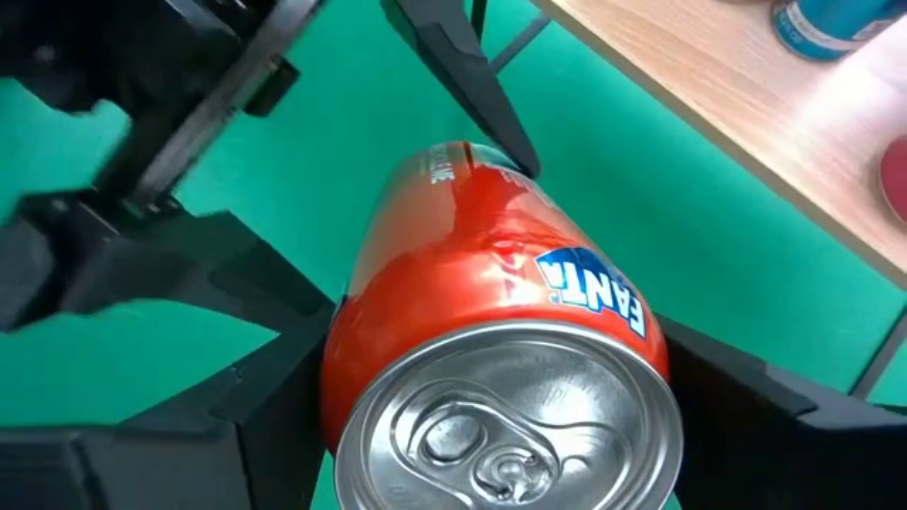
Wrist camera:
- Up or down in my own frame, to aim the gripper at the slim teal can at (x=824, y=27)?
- Up
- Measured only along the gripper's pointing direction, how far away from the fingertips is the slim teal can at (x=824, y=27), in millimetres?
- Roughly 169 millimetres
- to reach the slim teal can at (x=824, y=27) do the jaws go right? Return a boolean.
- True
